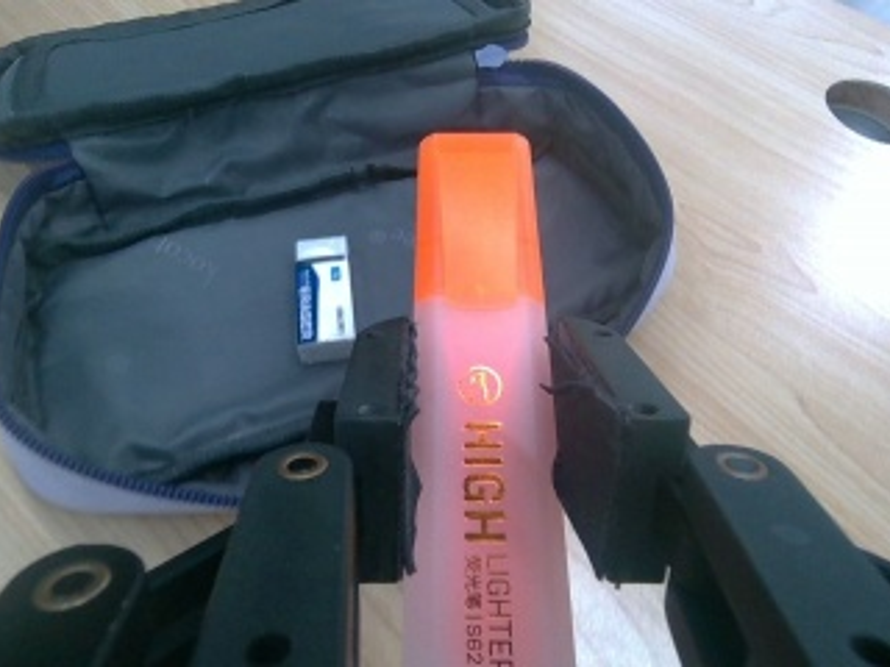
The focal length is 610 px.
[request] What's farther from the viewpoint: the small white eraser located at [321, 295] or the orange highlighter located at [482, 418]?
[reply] The small white eraser, I'd say.
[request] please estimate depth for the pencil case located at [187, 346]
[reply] Somewhere near 18.8cm.
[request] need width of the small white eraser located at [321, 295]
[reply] 1.7cm or so.
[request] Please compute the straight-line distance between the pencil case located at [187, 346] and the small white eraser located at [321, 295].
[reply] Best guess: 4.4cm.
